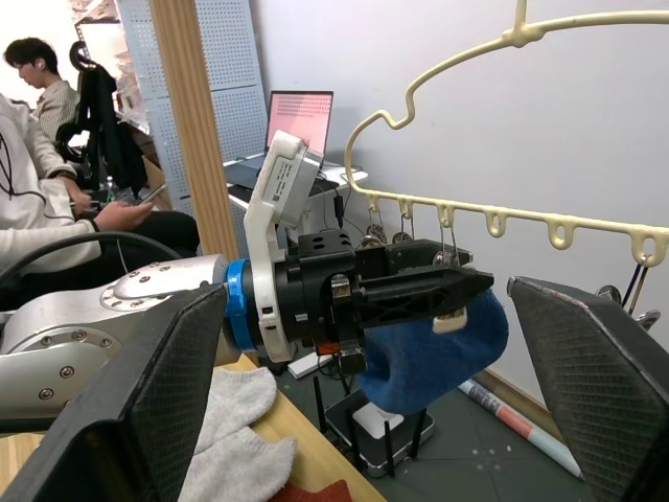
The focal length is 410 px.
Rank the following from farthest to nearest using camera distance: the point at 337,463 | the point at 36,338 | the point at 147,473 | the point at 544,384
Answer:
the point at 337,463, the point at 36,338, the point at 544,384, the point at 147,473

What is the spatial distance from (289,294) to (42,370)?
11.7 centimetres

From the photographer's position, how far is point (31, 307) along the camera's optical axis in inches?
8.03

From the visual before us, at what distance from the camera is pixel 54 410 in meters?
0.190

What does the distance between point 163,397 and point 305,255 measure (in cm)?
14.9

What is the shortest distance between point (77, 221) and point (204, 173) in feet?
1.942

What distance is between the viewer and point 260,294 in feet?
0.673

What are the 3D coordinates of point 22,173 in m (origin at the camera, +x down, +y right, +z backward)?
(-0.175, -0.726, -0.943)

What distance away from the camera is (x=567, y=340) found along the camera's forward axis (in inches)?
3.25

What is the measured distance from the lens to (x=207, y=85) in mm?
516

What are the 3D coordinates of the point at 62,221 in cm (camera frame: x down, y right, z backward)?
(-6.3, -63.4, -94.6)

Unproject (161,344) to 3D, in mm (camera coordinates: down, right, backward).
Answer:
(17, -31, -72)

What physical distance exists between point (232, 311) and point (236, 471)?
26.0cm

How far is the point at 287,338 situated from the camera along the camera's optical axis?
0.214m

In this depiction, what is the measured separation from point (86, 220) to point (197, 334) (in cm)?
103.5

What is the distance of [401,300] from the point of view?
0.211m

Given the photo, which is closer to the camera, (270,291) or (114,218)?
(270,291)

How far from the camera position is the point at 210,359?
95 mm

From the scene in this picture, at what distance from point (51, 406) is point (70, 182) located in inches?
38.96

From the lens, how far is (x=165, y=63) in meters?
0.477

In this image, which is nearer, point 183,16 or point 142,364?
point 142,364

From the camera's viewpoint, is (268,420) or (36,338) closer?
(36,338)

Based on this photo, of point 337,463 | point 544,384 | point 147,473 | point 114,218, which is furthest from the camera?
point 114,218
